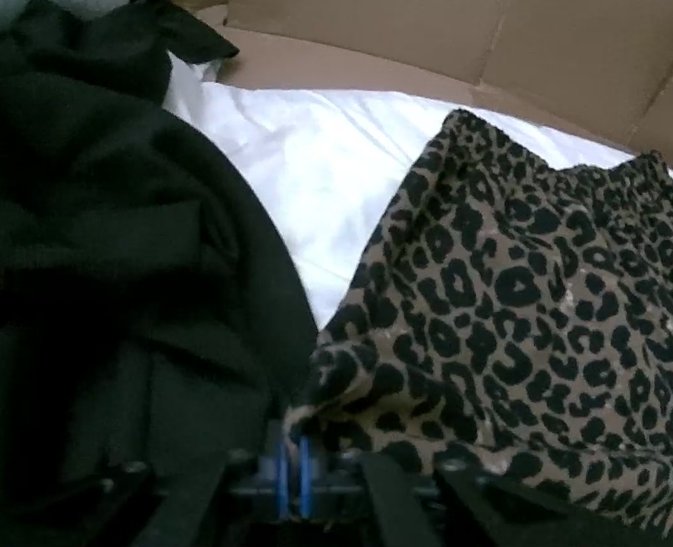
Along the viewing direction, how far away is the spot at (x=109, y=405)? Answer in cm. Round it. 16 centimetres
Which has more distance from the camera: the spot at (x=303, y=246) or the spot at (x=250, y=417)? The spot at (x=303, y=246)
How much distance separates the camera from the spot at (x=643, y=435)? Answer in cm. Round it. 25 centimetres
I want to know how far the spot at (x=668, y=432) is from the camera. Answer in cm. Round it. 25 centimetres
Length of the straight line joining the spot at (x=668, y=432) and the spot at (x=303, y=246)? Answer in cm. Round it. 28 centimetres
